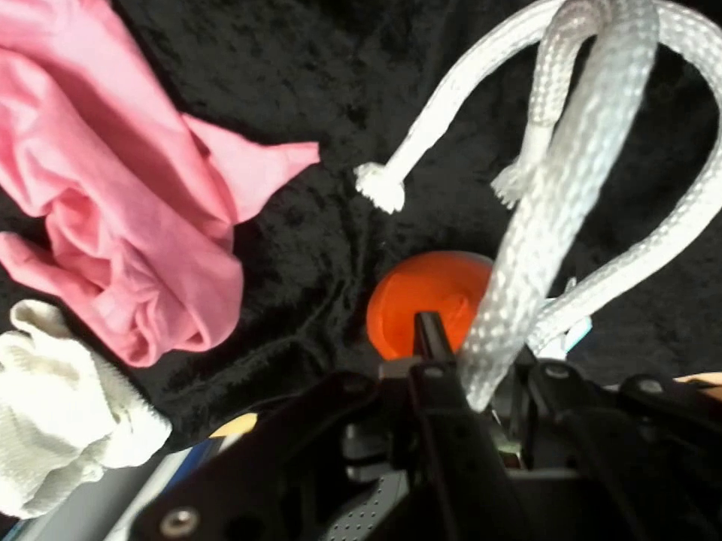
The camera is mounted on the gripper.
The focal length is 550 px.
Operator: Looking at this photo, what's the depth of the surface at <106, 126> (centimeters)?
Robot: 28.2
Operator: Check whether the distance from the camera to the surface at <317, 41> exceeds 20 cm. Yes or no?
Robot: Yes
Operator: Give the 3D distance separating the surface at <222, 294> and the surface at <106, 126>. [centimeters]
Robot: 10.4
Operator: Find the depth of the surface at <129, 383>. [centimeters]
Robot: 47.1
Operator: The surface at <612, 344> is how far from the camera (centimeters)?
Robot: 31.5
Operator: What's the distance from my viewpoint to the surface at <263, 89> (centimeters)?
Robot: 26.7
